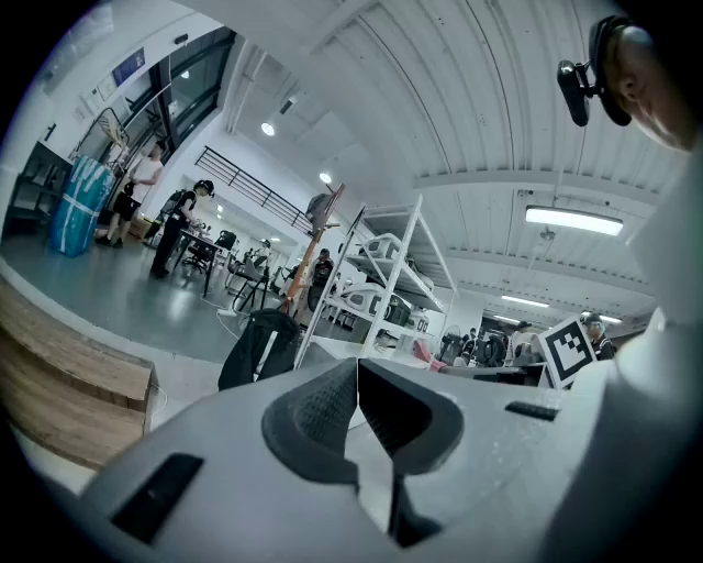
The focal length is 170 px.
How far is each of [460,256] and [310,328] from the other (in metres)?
3.23

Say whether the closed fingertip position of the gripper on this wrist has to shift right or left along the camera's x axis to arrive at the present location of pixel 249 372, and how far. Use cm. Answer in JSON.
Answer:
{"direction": "left", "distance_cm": 48.5}

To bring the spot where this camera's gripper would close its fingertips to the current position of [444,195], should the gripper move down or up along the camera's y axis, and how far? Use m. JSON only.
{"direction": "up", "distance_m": 1.197}

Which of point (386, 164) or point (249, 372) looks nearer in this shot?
point (249, 372)

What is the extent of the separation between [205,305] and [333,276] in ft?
5.64

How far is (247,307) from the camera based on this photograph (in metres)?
2.39

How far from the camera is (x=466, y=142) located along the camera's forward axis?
117.9cm

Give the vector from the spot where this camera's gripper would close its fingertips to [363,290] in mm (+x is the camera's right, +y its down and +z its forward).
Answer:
(55, 44, 1117)

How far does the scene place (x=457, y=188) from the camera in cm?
161.1

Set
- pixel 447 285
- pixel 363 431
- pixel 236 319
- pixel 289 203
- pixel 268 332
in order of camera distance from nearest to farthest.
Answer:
pixel 268 332
pixel 363 431
pixel 236 319
pixel 447 285
pixel 289 203

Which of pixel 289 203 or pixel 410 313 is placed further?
pixel 289 203

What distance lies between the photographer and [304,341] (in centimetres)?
131.6

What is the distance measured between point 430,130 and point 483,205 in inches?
48.71

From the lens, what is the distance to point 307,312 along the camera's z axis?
248.4 cm

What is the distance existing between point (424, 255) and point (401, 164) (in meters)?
1.18

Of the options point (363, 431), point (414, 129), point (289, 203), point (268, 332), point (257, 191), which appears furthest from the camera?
point (289, 203)

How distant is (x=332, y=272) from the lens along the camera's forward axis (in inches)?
55.75

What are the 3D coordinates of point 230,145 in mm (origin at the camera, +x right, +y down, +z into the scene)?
(-4087, -4343, 3784)

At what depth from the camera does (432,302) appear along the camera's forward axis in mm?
1958

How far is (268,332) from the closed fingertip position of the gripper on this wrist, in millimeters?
804

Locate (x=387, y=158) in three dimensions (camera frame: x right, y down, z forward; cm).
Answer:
(40.3, -147.4, 177.5)

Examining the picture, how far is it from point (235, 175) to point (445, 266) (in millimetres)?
6536

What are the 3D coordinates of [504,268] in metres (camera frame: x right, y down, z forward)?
(3.241, -0.192, 2.853)

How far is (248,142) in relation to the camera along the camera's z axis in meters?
4.10

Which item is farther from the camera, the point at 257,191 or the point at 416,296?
the point at 257,191

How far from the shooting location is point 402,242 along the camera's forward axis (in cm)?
107.7

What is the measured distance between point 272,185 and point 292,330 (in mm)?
6425
